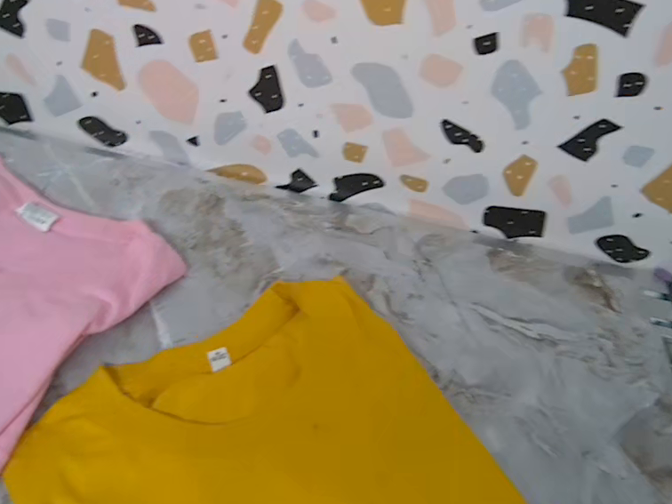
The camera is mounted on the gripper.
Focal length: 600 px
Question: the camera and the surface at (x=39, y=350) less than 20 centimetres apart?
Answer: No

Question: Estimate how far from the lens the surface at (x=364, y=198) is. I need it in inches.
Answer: Roughly 22.7 inches

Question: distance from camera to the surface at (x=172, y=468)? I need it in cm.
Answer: Roughly 35.8 centimetres

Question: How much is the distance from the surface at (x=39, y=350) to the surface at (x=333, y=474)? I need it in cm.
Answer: Roughly 20.1 centimetres

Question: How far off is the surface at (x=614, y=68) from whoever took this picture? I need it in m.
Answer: Roughly 0.459 metres

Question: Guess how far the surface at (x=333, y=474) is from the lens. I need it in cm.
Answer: Roughly 37.6 centimetres

